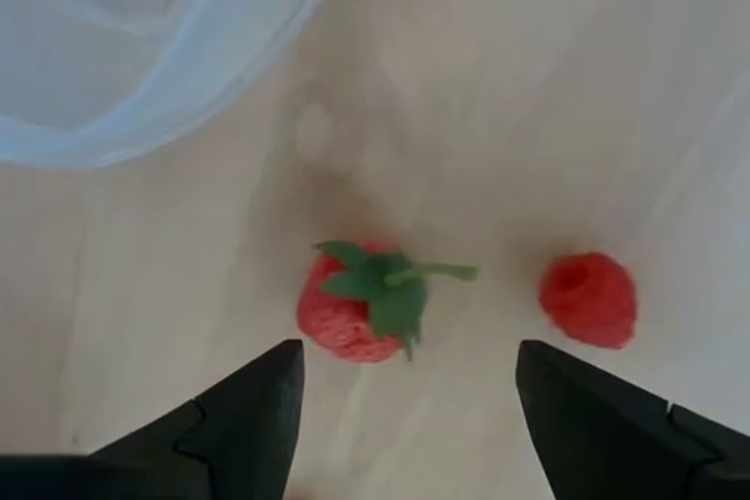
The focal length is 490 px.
Always grabbing the rightmost remaining item in view, which of the red berry or the strawberry located at (357, 303) gets picked second?
The strawberry
Which way, right or left in the camera's view, would the red berry move if kicked on the side turned away from the strawberry located at (357, 303)?
Left
